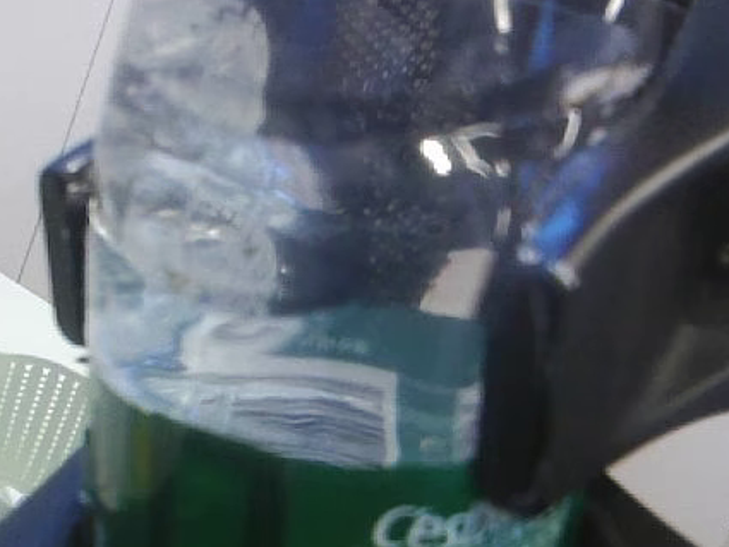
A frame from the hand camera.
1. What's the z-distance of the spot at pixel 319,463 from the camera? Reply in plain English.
The depth of the spot at pixel 319,463 is 7.4 cm.
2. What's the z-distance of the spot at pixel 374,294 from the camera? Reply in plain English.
The spot at pixel 374,294 is at a depth of 7.6 cm.
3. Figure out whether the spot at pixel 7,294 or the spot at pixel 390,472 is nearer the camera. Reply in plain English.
Comparing the spot at pixel 390,472 and the spot at pixel 7,294, the smaller distance from the camera belongs to the spot at pixel 390,472.
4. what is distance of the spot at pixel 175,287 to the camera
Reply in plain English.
The spot at pixel 175,287 sits 7.9 cm from the camera.
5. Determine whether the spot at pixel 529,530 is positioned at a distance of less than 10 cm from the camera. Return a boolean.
true
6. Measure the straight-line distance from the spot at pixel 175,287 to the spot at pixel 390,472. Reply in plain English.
The vector from the spot at pixel 175,287 to the spot at pixel 390,472 has a length of 2.6 cm.
